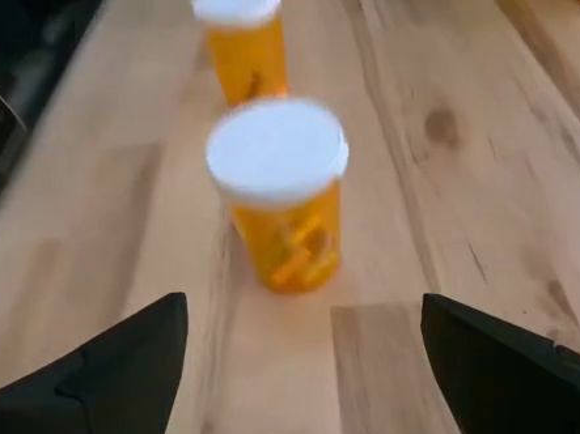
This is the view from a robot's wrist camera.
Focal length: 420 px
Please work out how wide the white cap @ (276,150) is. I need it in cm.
around 4.8 centimeters
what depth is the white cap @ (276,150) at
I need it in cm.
around 14.1 centimeters
